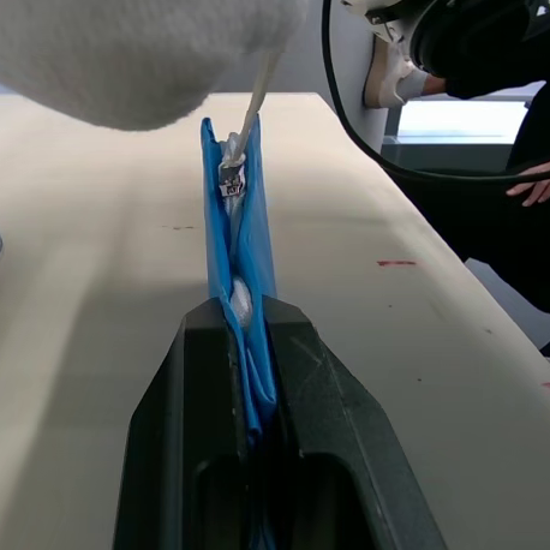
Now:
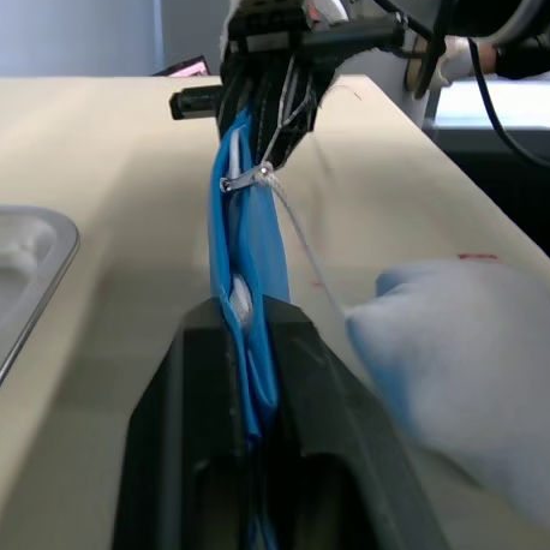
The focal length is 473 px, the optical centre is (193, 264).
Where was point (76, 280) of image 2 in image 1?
out of view
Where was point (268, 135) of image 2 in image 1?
moved
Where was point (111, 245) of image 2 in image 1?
[38, 258]
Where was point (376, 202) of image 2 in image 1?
[306, 214]
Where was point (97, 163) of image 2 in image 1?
[37, 179]
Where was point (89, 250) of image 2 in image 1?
[16, 263]
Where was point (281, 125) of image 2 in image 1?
moved
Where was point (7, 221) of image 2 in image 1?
out of view
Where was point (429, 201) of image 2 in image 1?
[356, 212]
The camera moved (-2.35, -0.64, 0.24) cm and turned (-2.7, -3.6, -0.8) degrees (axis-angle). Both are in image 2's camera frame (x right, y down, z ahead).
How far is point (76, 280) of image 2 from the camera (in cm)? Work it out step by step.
Match in image 1: out of view, so can't triangulate
Estimated depth ≈ 23.9 cm
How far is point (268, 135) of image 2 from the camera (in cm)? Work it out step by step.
Match in image 1: it moved, so can't triangulate
Estimated depth ≈ 17.9 cm
